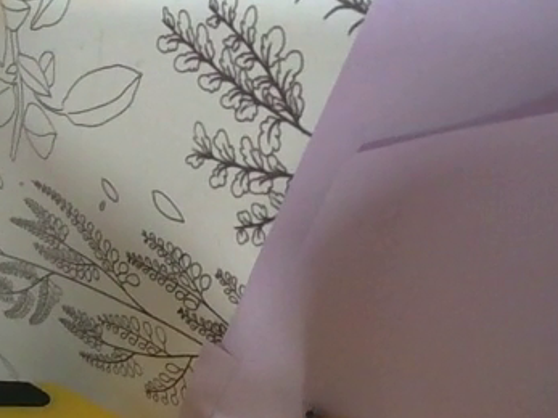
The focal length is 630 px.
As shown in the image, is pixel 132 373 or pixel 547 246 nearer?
pixel 547 246

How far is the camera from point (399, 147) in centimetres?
7.2

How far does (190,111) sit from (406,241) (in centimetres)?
3.6

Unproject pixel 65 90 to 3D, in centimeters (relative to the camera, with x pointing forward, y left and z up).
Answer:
(10.5, 3.5, 2.0)

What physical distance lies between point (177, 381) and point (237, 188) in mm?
41

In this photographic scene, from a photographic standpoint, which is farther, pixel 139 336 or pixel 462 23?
pixel 139 336

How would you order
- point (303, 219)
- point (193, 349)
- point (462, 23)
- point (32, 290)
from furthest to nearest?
point (32, 290) → point (193, 349) → point (303, 219) → point (462, 23)

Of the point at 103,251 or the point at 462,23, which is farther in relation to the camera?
the point at 103,251

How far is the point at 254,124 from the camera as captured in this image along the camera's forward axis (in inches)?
3.29

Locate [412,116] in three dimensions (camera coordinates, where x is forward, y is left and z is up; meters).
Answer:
(0.070, -0.015, 0.010)

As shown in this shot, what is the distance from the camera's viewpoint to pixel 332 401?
8.9 cm

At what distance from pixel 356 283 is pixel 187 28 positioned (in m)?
0.041

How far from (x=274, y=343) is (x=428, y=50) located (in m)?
0.048

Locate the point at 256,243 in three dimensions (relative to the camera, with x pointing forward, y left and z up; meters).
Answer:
(0.090, 0.003, -0.005)

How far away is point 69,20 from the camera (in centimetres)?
9.9

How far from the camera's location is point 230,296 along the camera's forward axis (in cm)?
9.6

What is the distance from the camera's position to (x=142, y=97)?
9.5 centimetres

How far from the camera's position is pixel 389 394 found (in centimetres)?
8.2

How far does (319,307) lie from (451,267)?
2.1cm

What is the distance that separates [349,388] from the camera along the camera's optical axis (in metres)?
0.086

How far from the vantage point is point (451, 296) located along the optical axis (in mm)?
73

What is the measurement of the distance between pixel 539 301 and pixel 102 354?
0.280 feet

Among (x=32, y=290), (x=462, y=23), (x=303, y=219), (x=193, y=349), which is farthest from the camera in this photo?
(x=32, y=290)
